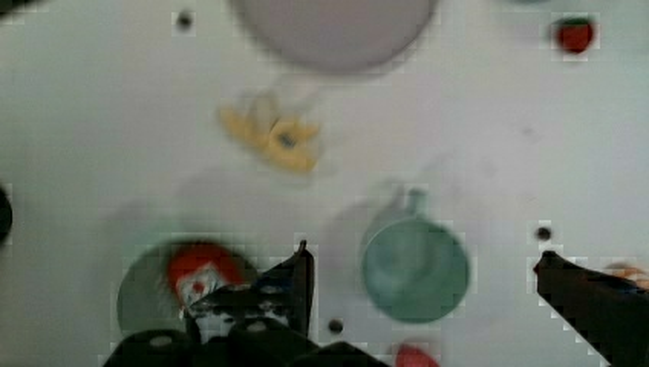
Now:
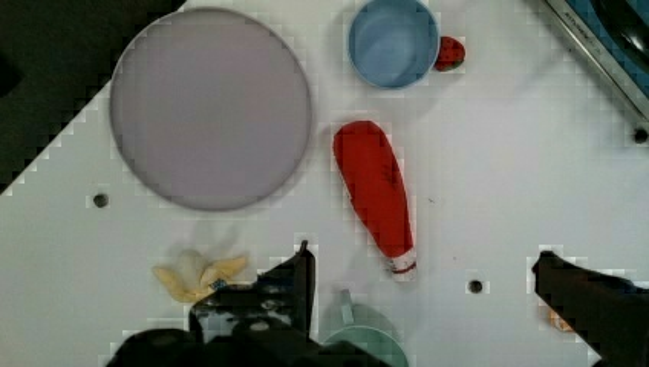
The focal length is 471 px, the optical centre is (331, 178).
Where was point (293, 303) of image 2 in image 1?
on the gripper
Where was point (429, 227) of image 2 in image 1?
hidden
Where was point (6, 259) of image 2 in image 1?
out of view
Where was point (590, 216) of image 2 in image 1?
out of view
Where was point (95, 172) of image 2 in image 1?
out of view
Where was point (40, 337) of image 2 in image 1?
out of view
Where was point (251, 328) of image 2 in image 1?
on the gripper
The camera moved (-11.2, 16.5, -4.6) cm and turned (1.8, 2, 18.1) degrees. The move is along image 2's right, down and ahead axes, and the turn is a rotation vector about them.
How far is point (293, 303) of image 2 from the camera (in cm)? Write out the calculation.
In image 1: it moves with the camera, so can't triangulate
Depth ≈ 11.6 cm
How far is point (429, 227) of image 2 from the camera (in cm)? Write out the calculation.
In image 1: hidden, so can't triangulate
Depth ≈ 60.1 cm
